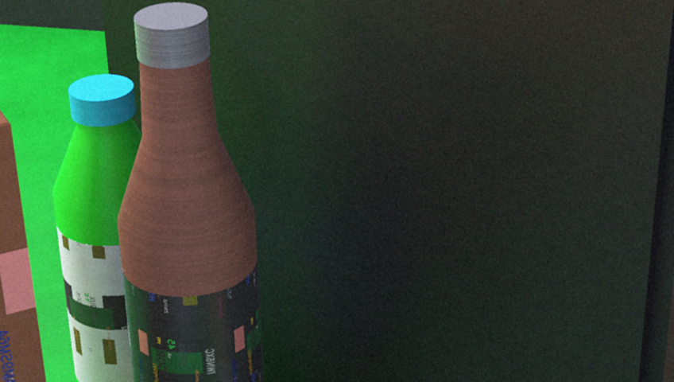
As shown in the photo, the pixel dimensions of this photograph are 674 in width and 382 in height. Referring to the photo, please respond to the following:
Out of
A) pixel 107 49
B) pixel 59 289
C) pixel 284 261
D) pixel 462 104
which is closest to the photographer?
pixel 462 104

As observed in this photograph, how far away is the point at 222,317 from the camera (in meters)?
0.638

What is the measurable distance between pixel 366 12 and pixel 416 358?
0.506ft

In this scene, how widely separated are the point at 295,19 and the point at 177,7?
0.057 meters

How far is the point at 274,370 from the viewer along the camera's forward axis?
0.754 metres

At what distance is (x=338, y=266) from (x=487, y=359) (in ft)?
0.331

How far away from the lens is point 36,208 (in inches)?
36.99

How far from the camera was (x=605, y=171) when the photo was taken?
50.7cm

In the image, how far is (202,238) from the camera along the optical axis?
24.33 inches

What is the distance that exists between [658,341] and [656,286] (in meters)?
0.022

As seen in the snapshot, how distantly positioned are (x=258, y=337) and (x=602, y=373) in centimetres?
18.3

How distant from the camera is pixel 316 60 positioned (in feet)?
2.080

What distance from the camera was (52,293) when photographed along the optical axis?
2.788 ft

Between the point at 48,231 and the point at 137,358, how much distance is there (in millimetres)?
275

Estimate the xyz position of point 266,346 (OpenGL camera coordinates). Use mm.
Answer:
(-36, -80, -754)

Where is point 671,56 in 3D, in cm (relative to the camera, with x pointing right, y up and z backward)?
(10.6, 4.3, -46.7)

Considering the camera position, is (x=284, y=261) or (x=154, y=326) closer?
(x=154, y=326)

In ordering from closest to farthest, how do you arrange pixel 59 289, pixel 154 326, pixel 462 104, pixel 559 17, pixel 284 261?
pixel 559 17, pixel 462 104, pixel 154 326, pixel 284 261, pixel 59 289

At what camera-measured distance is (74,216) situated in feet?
2.265

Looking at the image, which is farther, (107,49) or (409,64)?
(107,49)

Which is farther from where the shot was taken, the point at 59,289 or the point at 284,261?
the point at 59,289

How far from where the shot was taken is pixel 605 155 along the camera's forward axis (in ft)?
1.655

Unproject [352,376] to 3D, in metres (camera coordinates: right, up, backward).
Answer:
(0.007, -0.087, -0.691)
